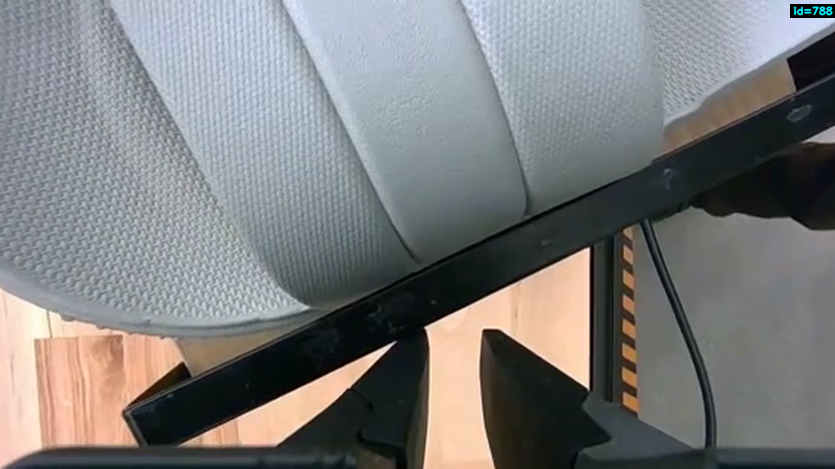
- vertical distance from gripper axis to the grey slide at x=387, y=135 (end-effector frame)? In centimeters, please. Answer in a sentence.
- Seen from the wrist camera, the grey slide at x=387, y=135 sits off the gripper axis vertically, at 5.0 cm up.
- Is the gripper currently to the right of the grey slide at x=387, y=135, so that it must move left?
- yes
